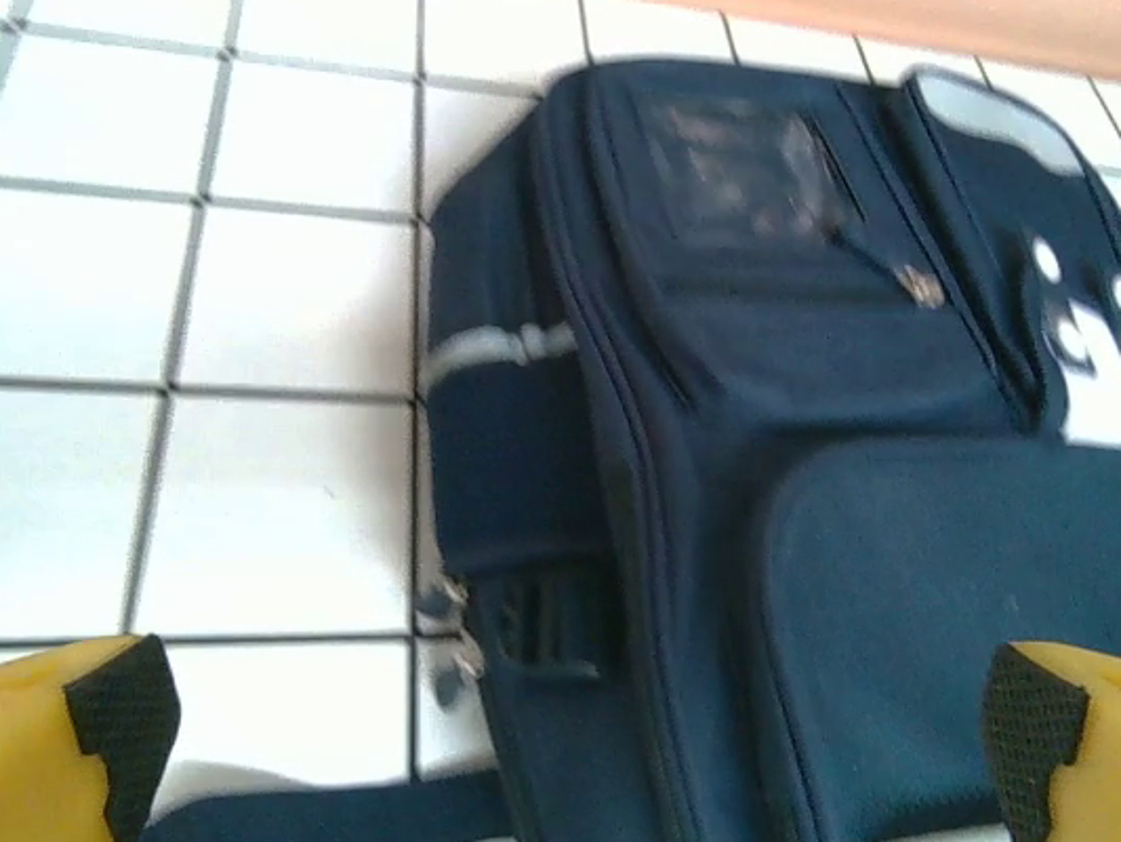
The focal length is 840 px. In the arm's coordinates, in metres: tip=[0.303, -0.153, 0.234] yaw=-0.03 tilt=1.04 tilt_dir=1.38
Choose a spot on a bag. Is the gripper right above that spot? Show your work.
Bag: pixel (825, 401)
Where the gripper would land: (399, 822)
Offset right in the image ≈ 0.118 m
Offset up in the image ≈ 0.121 m
Image right, in the arm's axes = (cos(yaw), sin(yaw)) = (cos(-0.03), sin(-0.03)) = (1.000, -0.030)
Image up, in the arm's axes = (-sin(yaw), cos(yaw)) = (0.030, 1.000)
Move = offset right × image right + offset up × image up = 0.118 × (1.000, -0.030) + 0.121 × (0.030, 1.000) = (0.122, 0.117) m
Target = tip + move = (0.303, -0.153) + (0.122, 0.117) = (0.425, -0.036) m
Distance to move = √(0.122² + 0.117²) = 0.169 m
Lined up (within 0.02 m)? 0.169 ≥ 0.02, so no
